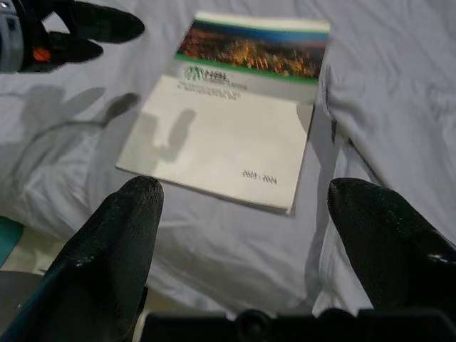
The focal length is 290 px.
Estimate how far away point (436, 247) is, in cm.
6.0
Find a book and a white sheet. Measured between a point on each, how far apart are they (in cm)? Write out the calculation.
Book: pixel (222, 125), depth ≈ 33.1 cm
White sheet: pixel (230, 256), depth ≈ 27.8 cm
Gap across the image ≈ 13.5 cm
Depth gap = 33.1 - 27.8 = 5.3 cm
Total distance = √(gap across the image² + depth gap²) = √(13.5² + 5.3²) = 14.5 cm
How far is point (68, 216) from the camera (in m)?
0.324
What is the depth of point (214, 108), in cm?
34.3
